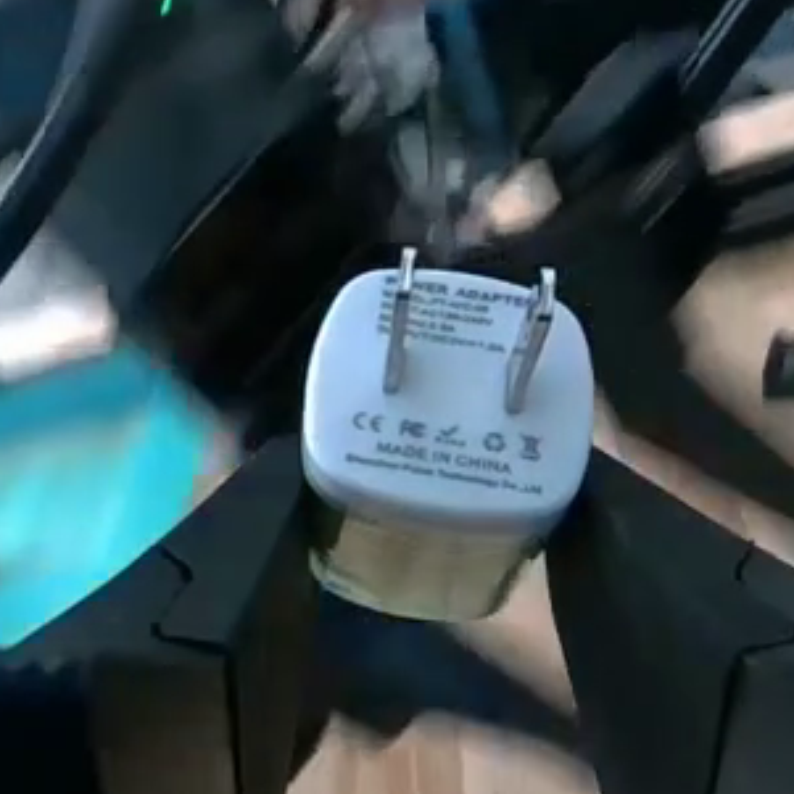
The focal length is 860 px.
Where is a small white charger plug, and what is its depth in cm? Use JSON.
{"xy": [447, 428], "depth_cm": 8.5}
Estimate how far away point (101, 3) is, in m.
0.177
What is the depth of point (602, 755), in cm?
8.5
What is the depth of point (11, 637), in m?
0.444
